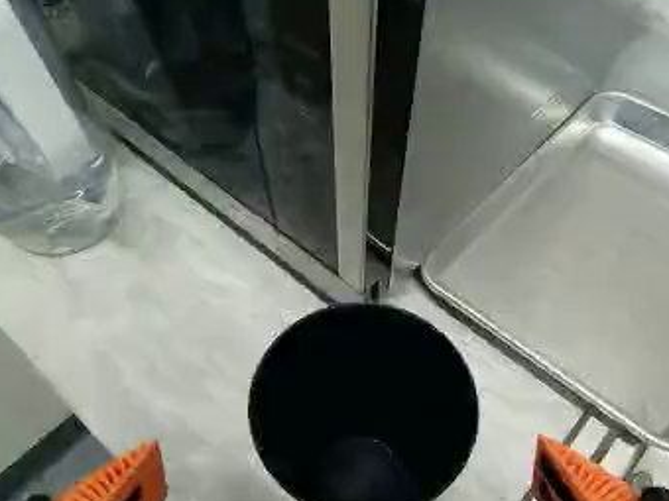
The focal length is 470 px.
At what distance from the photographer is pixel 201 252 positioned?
0.437 m

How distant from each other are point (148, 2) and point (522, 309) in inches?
12.98

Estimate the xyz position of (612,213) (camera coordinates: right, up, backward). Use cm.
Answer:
(26.1, 3.3, -45.0)

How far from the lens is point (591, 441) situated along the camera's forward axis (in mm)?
316

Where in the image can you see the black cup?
(363, 423)

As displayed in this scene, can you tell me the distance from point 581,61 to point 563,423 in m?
0.295

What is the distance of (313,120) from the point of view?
0.805ft

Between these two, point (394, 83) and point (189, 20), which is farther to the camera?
point (189, 20)

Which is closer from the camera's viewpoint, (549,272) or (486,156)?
(486,156)

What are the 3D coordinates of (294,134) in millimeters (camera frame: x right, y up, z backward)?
(-21, 59, -266)

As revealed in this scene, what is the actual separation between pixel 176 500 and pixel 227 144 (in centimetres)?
24.7

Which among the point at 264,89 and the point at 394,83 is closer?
the point at 394,83

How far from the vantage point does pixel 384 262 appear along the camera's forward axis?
321 millimetres

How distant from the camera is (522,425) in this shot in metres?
0.325

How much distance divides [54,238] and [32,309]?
0.210 ft

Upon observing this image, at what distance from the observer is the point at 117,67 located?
39.3cm

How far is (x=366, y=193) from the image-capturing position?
0.832 feet

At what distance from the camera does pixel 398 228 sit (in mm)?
303
